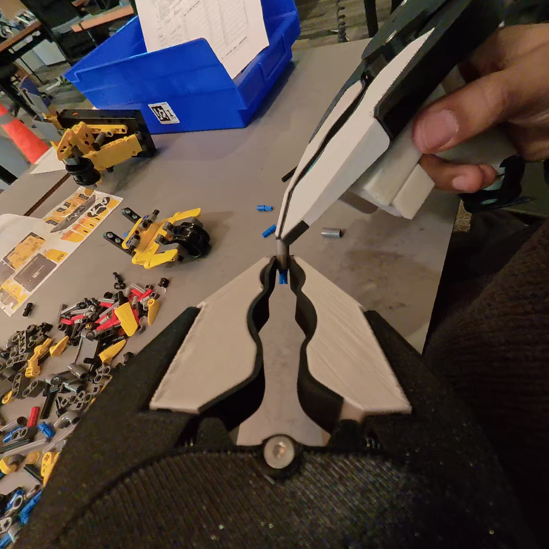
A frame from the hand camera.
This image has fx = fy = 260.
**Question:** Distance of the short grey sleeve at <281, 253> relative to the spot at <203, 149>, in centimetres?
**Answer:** About 30.6 centimetres.

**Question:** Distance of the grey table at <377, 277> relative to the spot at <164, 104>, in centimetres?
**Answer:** About 38.9 centimetres.

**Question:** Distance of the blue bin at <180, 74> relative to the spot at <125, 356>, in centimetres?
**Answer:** About 33.3 centimetres.

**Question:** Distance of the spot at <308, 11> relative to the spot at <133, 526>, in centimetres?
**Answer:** About 377.4 centimetres.

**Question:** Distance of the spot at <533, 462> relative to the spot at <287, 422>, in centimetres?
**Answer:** About 11.5 centimetres.

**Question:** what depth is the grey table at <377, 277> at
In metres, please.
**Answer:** About 0.193 metres.

